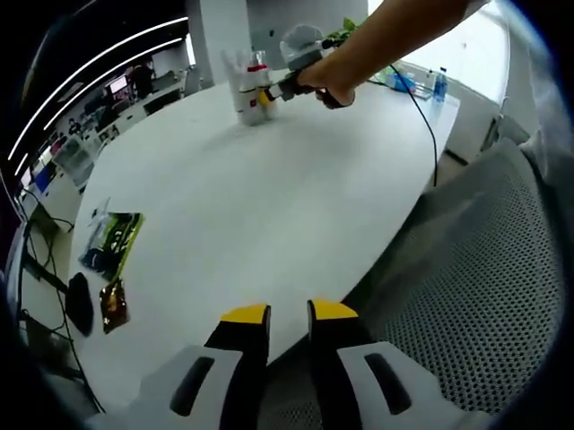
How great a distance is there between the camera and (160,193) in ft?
0.828

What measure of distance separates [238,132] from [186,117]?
0.312 m

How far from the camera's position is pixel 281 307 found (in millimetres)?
145

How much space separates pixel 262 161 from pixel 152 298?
23.7cm

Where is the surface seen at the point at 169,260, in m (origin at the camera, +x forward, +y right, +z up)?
(0.178, -0.134, -0.050)

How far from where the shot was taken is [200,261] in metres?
0.177

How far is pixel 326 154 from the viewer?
0.917 feet

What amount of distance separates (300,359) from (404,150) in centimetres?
35.3

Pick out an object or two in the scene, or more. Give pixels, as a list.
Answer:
- green packet [115, 242]
- cable [430, 125]
- water bottle [440, 86]
- grey mesh chair [484, 288]
- brown packet [114, 306]

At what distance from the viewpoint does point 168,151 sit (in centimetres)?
34.7

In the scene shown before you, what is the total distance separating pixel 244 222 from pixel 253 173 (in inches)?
3.43

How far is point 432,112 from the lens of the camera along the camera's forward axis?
477 mm

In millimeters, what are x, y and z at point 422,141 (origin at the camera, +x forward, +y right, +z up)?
(315, 287, 159)

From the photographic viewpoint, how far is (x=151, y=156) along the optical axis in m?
0.351

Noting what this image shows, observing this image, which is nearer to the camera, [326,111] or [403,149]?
[403,149]

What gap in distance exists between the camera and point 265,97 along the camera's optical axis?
1.099 feet

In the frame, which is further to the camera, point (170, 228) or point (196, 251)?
point (170, 228)

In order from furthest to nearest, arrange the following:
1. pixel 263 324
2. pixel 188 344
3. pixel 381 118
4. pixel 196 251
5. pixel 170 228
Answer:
pixel 381 118, pixel 170 228, pixel 196 251, pixel 188 344, pixel 263 324
